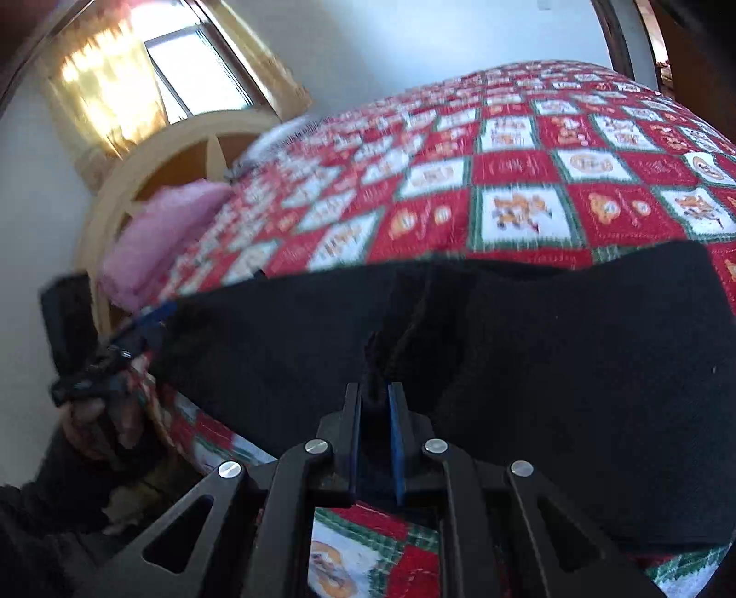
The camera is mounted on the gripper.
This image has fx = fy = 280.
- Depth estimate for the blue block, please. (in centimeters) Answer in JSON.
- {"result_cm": null}
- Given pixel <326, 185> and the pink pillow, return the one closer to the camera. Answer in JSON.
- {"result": "pixel <326, 185>"}
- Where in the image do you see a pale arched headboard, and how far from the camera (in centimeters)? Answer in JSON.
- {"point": [152, 156], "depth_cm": 87.6}
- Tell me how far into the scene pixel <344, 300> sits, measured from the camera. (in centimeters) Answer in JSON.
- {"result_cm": 21.3}
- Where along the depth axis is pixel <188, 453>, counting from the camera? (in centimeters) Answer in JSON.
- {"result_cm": 25.6}
